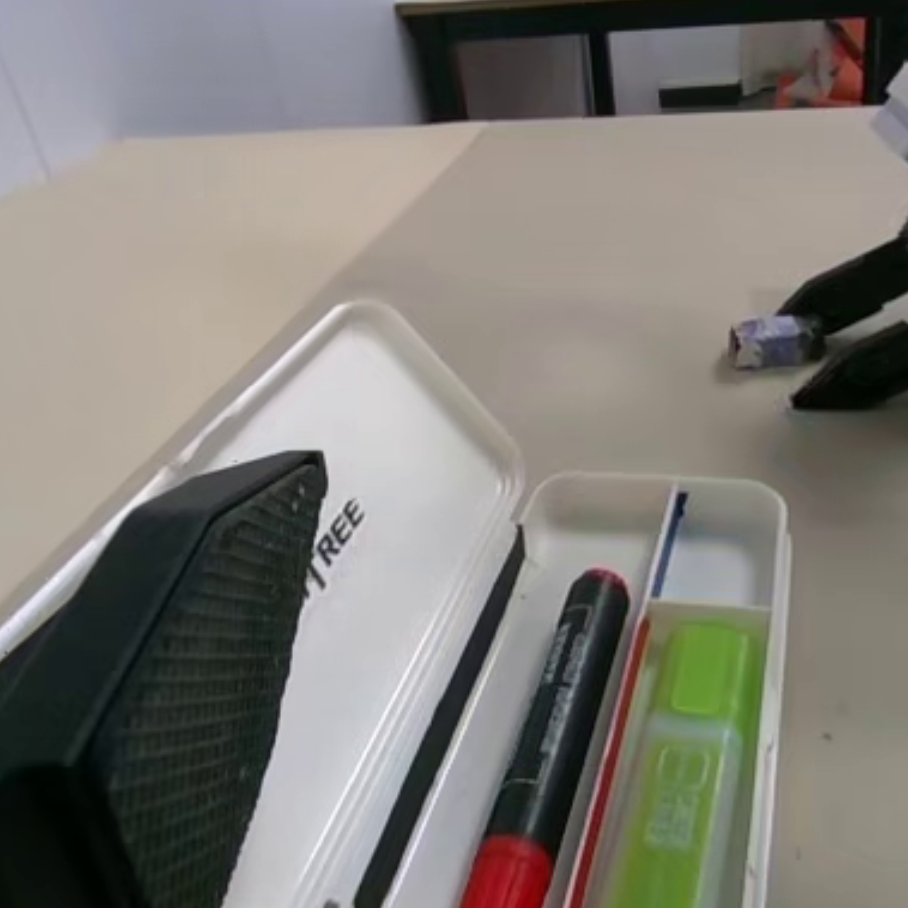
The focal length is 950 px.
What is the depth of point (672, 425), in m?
0.38
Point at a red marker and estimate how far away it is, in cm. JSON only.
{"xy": [504, 890], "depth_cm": 21.3}
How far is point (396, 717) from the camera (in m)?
0.25
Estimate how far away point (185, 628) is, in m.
0.07
